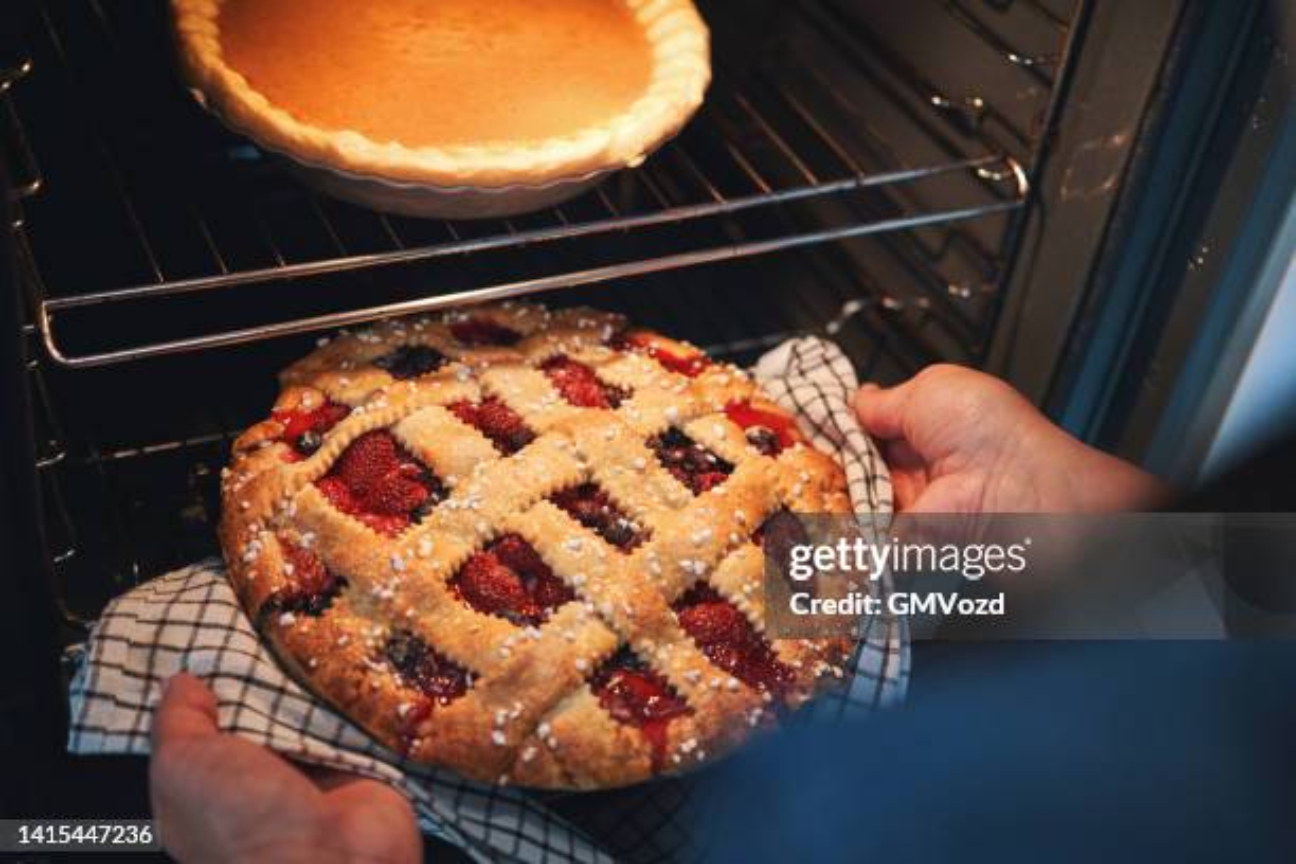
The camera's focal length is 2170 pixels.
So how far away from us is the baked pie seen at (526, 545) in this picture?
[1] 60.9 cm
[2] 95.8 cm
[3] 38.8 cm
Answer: [2] 95.8 cm
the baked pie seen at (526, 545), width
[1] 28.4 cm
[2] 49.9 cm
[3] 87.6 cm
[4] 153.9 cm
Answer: [1] 28.4 cm
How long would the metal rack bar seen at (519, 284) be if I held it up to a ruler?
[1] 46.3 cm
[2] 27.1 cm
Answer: [1] 46.3 cm
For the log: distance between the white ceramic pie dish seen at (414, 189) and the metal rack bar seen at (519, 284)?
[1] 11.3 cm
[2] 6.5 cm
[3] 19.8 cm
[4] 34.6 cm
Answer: [2] 6.5 cm
